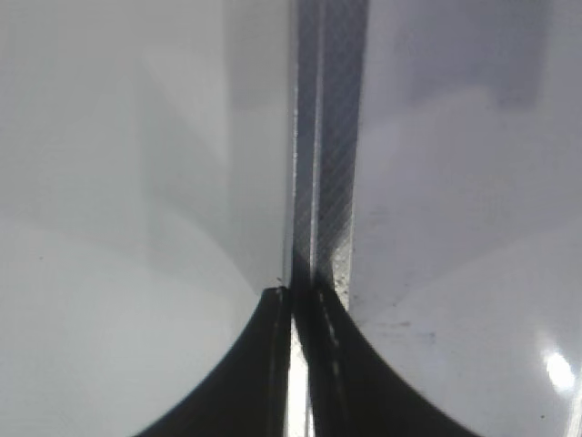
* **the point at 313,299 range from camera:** 0.110 meters
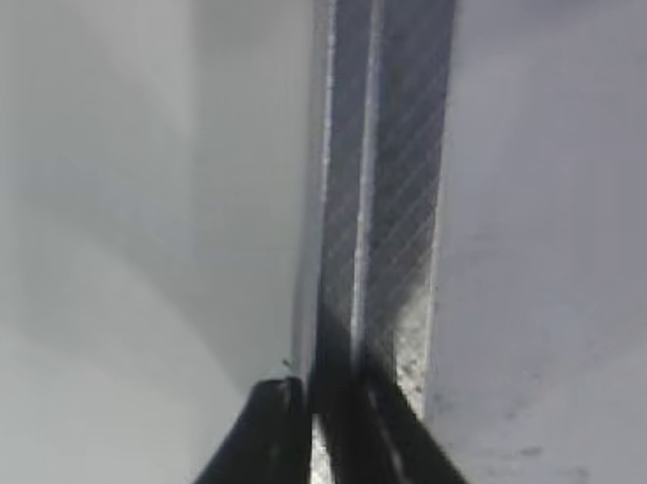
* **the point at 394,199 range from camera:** 0.124 meters
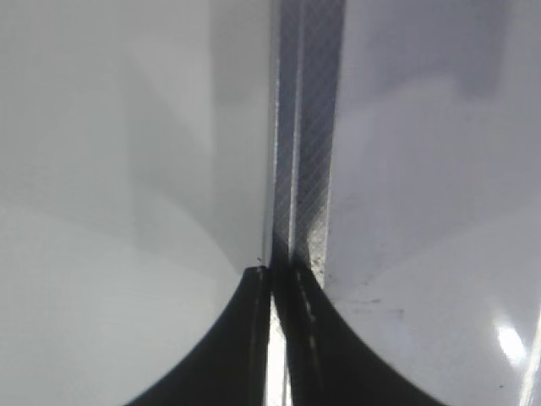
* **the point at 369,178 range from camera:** 0.121 meters
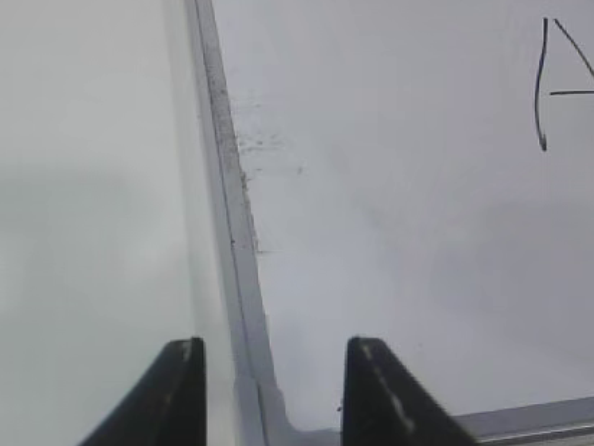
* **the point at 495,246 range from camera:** 0.373 meters
